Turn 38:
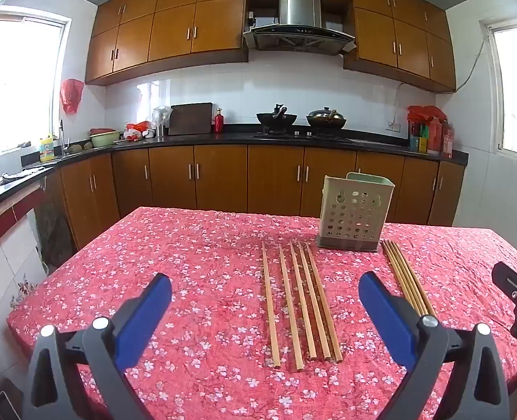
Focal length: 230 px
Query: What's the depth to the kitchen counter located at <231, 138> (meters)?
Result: Around 1.46m.
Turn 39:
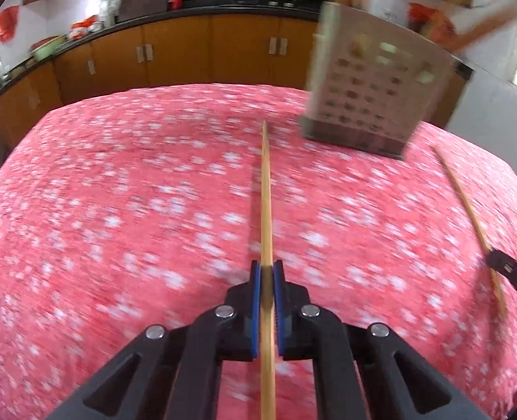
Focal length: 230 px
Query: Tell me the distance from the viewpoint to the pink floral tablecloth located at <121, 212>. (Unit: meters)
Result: Around 0.13m.
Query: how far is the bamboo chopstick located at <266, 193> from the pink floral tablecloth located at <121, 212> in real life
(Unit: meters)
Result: Around 0.10m.
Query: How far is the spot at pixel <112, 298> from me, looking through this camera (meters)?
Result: Around 0.10m.
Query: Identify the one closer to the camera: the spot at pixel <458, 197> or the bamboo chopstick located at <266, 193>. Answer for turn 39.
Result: The bamboo chopstick located at <266, 193>.
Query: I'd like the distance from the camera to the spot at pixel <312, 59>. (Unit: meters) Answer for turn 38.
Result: Around 1.64m.
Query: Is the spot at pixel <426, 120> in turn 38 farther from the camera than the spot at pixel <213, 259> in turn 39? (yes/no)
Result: Yes.
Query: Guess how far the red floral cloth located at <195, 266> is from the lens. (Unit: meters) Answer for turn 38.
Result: Around 0.35m.
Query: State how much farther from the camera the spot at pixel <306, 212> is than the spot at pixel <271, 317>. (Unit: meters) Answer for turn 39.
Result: Around 0.04m.
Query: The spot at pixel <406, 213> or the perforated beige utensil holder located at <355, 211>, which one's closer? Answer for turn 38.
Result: The perforated beige utensil holder located at <355, 211>.
